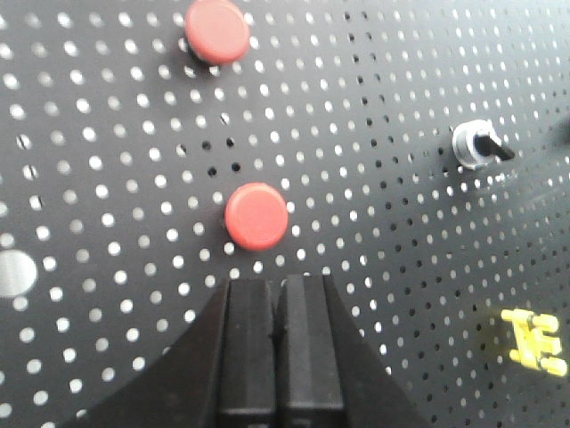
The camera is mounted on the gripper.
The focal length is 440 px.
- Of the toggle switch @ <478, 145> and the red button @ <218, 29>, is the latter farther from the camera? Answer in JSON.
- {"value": false}
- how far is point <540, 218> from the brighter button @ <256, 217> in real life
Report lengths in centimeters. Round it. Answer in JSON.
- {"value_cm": 29}
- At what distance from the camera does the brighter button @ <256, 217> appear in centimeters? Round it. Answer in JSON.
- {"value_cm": 25}
